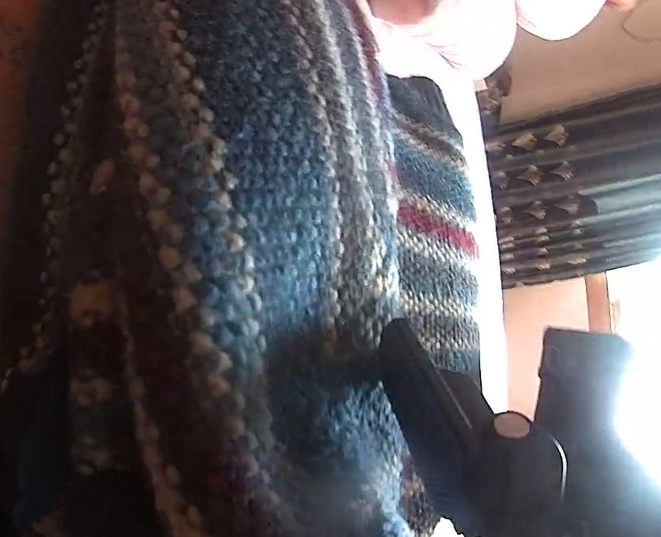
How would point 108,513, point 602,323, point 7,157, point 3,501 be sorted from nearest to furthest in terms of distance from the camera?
1. point 3,501
2. point 108,513
3. point 7,157
4. point 602,323

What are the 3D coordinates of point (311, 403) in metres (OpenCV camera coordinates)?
(-0.003, 0.026, 0.095)

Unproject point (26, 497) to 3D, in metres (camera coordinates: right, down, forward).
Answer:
(-0.049, 0.041, 0.066)

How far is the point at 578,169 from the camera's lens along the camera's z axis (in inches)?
98.65

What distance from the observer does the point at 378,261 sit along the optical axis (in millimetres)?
120

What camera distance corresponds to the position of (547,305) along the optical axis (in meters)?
2.532

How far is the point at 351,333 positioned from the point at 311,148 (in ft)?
0.136

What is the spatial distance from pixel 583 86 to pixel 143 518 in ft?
9.850

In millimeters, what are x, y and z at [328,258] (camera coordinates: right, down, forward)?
(0, -2, 106)

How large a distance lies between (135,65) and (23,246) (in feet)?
0.161

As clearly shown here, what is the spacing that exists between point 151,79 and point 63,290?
1.86 inches

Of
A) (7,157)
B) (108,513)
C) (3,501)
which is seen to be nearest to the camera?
(3,501)

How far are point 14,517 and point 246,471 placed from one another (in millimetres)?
41

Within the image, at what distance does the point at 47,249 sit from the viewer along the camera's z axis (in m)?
0.094

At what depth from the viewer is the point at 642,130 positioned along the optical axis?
2.323 m

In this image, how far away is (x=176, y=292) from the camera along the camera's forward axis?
81mm

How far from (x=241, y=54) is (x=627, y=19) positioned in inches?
110.46

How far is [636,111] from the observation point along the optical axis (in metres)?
2.342

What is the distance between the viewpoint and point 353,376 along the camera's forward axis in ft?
0.349

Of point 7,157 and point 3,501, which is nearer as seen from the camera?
point 3,501

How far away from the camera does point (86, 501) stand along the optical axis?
0.084 metres

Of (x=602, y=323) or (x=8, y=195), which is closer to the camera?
(x=8, y=195)

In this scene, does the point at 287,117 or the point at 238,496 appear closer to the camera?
the point at 238,496
